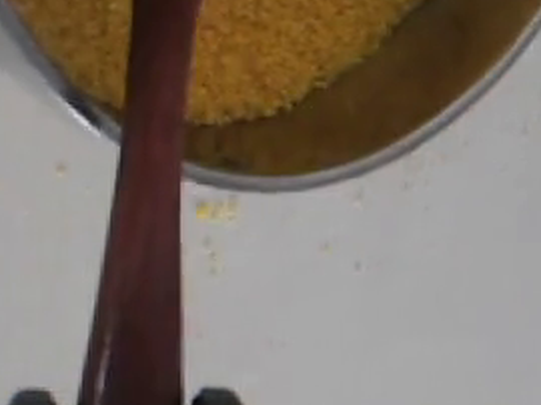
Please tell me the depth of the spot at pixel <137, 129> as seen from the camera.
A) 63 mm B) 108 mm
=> B)
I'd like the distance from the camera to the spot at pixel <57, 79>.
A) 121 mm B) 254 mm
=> A)
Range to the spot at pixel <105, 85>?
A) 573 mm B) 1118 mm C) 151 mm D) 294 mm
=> C)
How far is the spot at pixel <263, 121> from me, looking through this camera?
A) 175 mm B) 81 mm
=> A)
